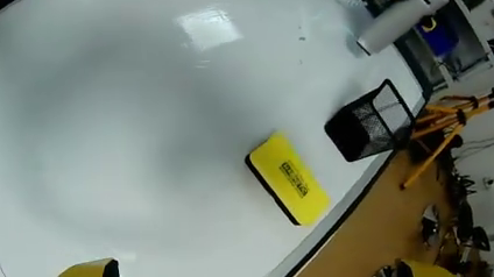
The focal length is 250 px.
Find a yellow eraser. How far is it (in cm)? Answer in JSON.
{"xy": [276, 164], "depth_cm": 27.4}
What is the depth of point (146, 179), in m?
0.240
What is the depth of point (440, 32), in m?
1.169
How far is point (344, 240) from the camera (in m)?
1.264
